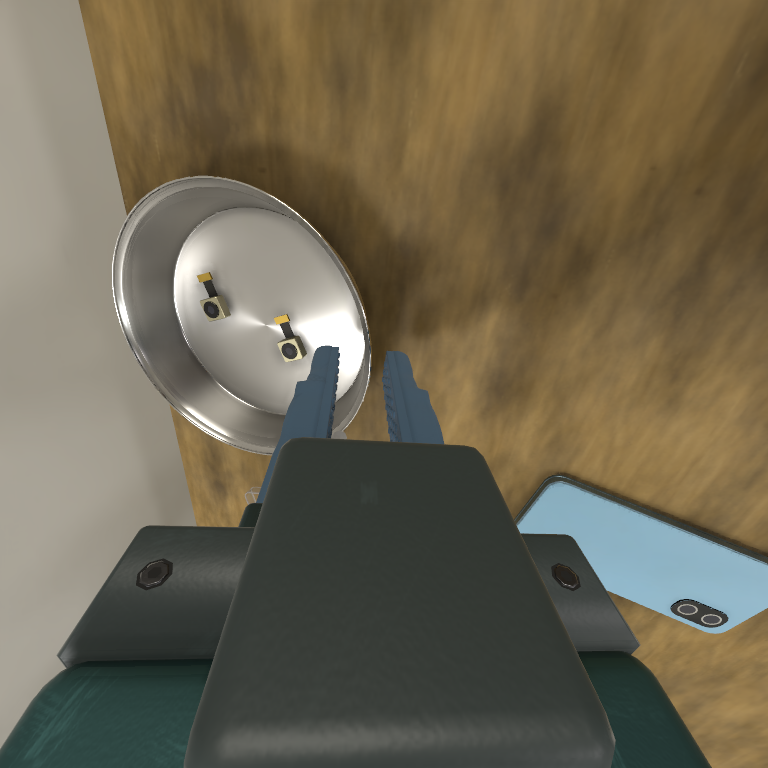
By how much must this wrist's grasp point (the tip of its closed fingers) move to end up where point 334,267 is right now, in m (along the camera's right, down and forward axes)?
(-0.015, -0.051, 0.009)

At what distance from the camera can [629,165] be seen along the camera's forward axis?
13.9 centimetres

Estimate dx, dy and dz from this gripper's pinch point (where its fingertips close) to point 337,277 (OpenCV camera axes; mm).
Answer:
(-14, -47, 11)

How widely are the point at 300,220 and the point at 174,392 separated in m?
0.142

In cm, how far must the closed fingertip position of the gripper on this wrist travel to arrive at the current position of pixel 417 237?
7.1

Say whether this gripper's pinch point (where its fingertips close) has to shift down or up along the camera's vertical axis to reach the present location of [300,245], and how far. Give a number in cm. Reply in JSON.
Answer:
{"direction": "up", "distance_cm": 6.3}

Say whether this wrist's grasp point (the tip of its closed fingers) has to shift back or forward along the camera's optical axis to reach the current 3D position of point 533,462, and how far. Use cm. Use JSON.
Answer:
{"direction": "forward", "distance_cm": 4.5}

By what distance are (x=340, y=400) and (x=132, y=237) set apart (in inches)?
5.40

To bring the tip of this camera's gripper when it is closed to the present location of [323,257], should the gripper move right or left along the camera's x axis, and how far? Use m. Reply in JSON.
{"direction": "left", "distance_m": 0.021}

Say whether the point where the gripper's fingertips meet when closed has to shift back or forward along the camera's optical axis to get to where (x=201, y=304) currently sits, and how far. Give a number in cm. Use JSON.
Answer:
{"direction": "forward", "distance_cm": 3.0}

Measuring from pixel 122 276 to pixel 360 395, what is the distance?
5.64 inches

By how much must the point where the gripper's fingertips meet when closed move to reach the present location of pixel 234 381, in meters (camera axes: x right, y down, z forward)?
(-0.091, 0.009, 0.061)

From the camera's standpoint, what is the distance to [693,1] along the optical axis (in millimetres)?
116

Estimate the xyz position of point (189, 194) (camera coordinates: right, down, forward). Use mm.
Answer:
(-90, -88, 155)

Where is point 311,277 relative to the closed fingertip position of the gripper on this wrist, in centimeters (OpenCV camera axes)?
(-2.8, -4.8, 1.4)

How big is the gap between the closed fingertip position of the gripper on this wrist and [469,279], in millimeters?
72

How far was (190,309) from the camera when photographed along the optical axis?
8.33 inches

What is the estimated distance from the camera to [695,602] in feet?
0.721

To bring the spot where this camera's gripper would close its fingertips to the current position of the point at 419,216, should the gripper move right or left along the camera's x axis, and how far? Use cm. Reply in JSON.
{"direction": "right", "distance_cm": 2.9}

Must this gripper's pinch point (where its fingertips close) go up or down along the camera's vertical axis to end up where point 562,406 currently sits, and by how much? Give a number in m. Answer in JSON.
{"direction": "down", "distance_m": 0.023}
